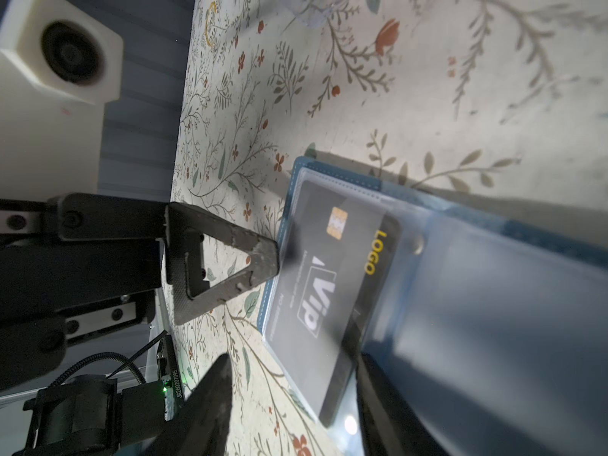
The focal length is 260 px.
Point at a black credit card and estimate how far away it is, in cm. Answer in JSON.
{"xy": [343, 235], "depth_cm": 10.3}
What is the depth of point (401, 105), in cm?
9.7
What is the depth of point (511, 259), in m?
0.061
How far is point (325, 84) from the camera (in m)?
0.136
